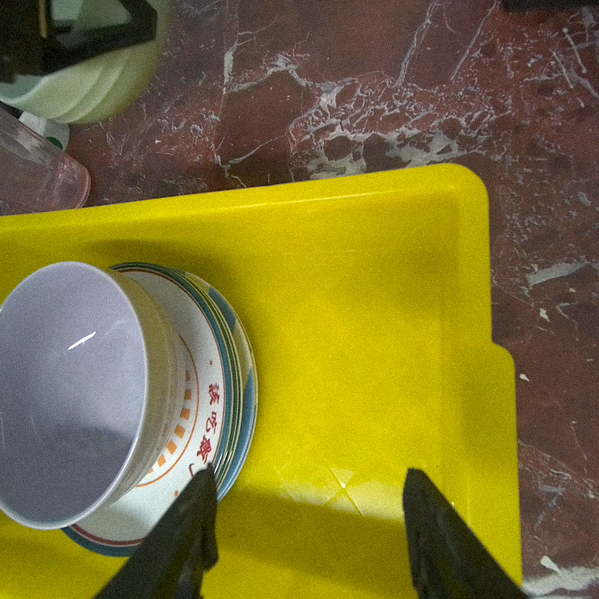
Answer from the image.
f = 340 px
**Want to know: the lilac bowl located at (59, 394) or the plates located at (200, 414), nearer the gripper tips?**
plates

